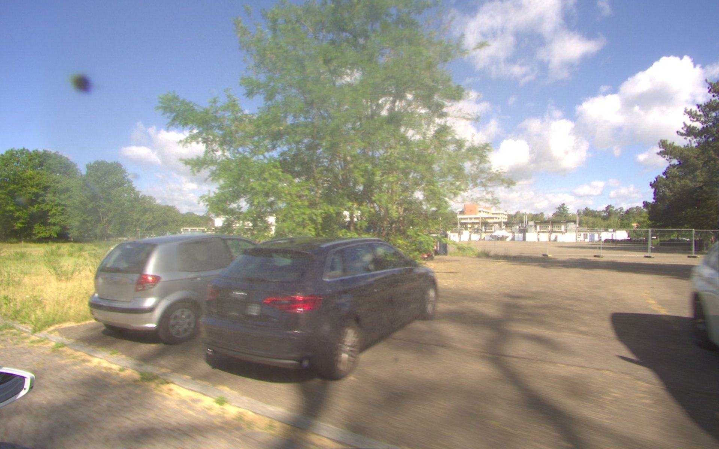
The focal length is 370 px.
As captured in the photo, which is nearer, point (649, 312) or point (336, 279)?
point (336, 279)

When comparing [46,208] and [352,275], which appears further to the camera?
[46,208]

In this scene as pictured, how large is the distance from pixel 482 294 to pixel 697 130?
145 feet

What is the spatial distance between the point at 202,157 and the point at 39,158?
88990mm

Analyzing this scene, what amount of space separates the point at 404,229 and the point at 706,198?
33.4 meters

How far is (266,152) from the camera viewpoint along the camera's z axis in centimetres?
963

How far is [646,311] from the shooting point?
6568mm

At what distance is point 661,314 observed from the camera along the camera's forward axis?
631 centimetres

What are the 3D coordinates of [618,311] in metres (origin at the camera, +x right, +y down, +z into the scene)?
(4.64, 1.39, 6.61)

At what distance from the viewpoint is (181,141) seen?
9256 mm

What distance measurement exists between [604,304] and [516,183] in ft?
23.4

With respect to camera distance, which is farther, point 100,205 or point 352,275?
point 100,205

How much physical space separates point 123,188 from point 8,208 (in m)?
18.9

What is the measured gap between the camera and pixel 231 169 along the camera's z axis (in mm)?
8932

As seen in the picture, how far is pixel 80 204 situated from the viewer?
175 feet

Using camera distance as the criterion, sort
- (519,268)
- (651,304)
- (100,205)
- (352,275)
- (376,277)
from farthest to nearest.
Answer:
(100,205) > (519,268) > (651,304) > (376,277) > (352,275)

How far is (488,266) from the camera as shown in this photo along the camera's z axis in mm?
14134

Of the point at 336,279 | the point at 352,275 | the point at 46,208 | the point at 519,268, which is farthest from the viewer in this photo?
the point at 46,208

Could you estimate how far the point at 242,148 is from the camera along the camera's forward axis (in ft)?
33.9

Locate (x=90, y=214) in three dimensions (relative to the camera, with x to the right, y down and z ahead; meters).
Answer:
(-37.90, -2.20, 51.74)

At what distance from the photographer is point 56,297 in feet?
25.1

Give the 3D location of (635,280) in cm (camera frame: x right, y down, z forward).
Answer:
(778, 132, 1038)

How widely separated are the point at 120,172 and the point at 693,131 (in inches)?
2742
